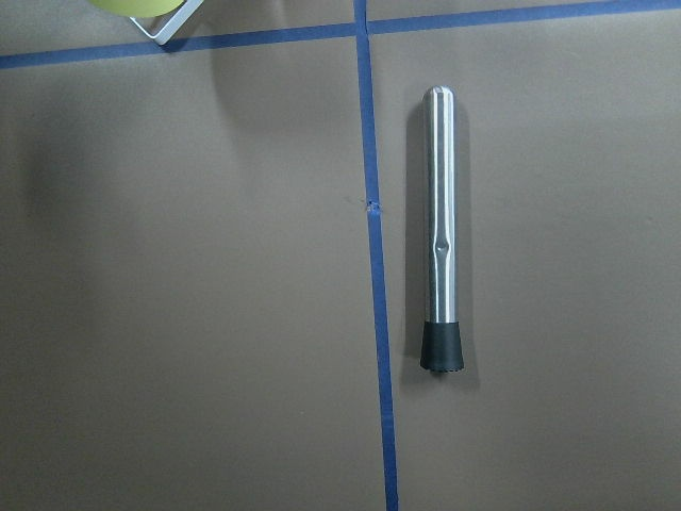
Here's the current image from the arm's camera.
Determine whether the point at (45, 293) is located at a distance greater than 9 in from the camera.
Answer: yes
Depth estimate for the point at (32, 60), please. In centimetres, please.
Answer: 38.4
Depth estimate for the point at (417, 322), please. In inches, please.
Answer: 15.1
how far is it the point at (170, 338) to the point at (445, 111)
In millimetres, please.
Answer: 272
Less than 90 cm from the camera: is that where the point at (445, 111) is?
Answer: yes
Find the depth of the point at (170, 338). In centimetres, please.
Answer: 39.2
